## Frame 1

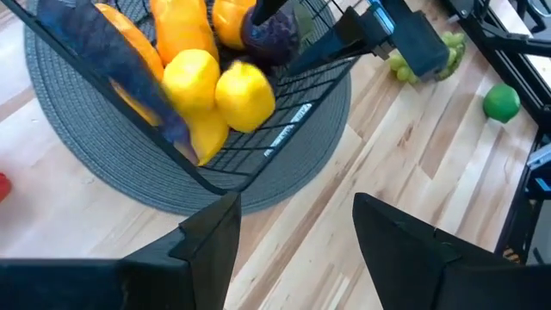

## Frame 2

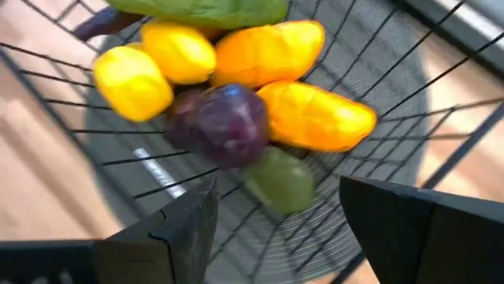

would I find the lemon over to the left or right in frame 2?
Left.
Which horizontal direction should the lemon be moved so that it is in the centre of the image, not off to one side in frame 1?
Right.
